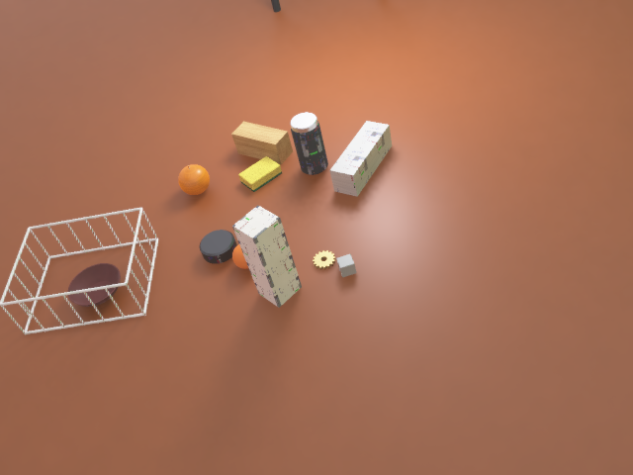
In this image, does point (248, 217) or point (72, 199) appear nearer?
point (248, 217)

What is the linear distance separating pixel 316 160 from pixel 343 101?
0.325 m

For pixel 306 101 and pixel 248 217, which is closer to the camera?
pixel 248 217

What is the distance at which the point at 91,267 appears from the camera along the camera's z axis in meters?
1.558

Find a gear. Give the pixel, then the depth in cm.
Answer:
[325, 263], 145.9 cm

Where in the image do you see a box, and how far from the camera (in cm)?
(361, 158), 159.4 cm

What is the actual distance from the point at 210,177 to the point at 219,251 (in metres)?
0.329

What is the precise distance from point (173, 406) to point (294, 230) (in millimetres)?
502

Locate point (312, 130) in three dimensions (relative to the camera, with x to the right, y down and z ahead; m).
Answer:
(-0.011, -0.262, 1.599)

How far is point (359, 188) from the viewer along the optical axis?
1603 mm

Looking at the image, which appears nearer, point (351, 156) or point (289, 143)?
point (351, 156)

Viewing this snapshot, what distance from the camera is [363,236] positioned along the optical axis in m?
1.509

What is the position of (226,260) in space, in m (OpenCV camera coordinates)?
(-0.209, 0.054, 1.529)

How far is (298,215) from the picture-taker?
159.9 centimetres

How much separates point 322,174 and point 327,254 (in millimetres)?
292

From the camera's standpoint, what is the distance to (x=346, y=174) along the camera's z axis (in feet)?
5.138

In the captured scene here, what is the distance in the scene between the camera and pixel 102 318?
1461mm

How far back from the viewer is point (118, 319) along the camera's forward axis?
4.805 feet

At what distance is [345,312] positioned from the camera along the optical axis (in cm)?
136.5
